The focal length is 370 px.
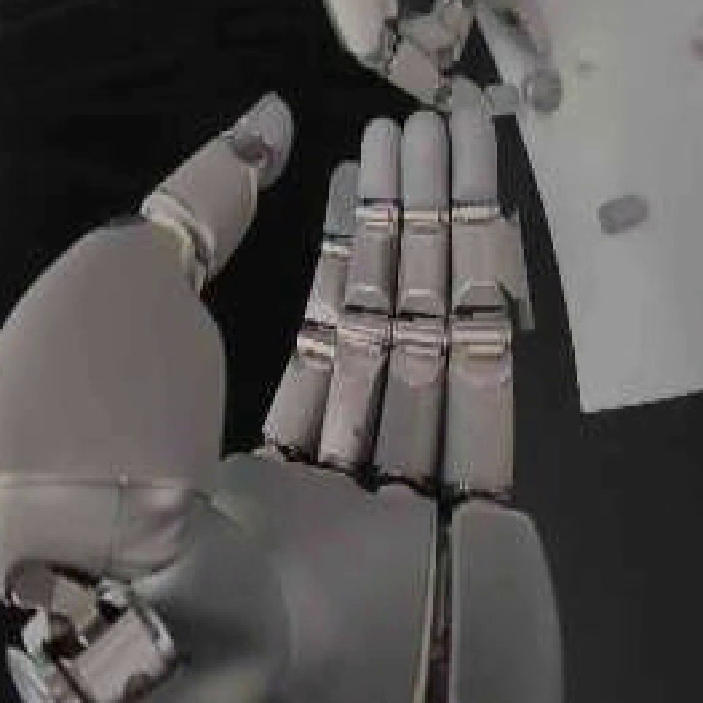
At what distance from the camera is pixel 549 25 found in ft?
0.604

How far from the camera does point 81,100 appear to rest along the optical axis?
0.659m

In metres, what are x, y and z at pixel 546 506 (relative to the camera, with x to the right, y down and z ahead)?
(0.149, 0.096, 0.259)

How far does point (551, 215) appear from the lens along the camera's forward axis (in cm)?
22.5

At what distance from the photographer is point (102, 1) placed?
0.731 m

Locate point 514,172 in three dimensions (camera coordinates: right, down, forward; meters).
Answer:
(0.133, -0.103, 0.264)

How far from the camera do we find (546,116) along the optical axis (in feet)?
0.680

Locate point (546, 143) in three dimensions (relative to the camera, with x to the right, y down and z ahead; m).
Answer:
(0.136, -0.100, 0.214)

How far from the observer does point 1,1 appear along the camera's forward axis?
0.654 meters

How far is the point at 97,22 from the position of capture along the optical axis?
0.712 m

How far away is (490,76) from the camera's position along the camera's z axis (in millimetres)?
272

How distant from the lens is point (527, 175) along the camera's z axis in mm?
253
